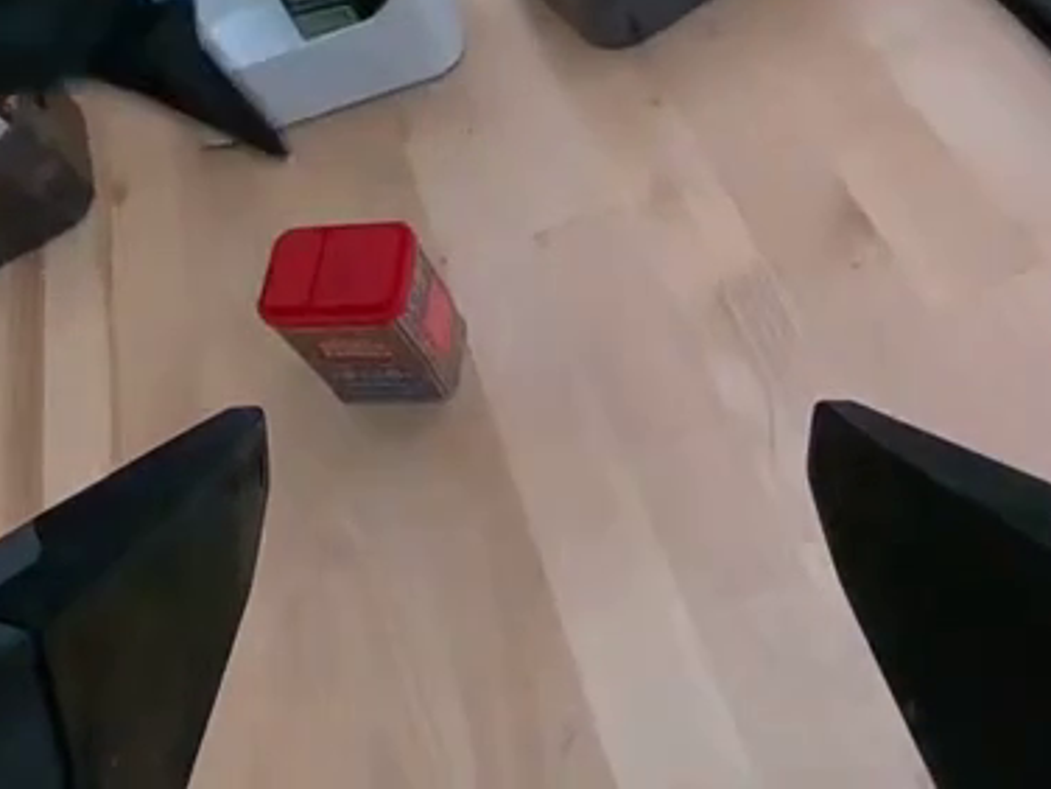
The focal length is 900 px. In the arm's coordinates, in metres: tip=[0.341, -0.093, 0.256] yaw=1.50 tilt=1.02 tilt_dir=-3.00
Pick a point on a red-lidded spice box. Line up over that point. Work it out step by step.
Red-lidded spice box: pixel (353, 300)
Going straight down, the gripper lands at: (721, 759)
Offset right in the image ≈ -0.109 m
Offset up in the image ≈ 0.159 m
Image right, in the arm's axes = (cos(yaw), sin(yaw)) = (cos(1.50), sin(1.50)) = (0.071, 0.997)
Image up, in the arm's axes = (-sin(yaw), cos(yaw)) = (-0.997, 0.071)
Move = offset right × image right + offset up × image up = -0.109 × (0.071, 0.997) + 0.159 × (-0.997, 0.071) = (-0.166, -0.097) m
Target = tip + move = (0.341, -0.093) + (-0.166, -0.097) = (0.175, -0.190) m
Distance to move = √((-0.166)² + (-0.097)²) = 0.192 m
Lined up before moving (within 0.02 m)? 0.192 ≥ 0.02, so no
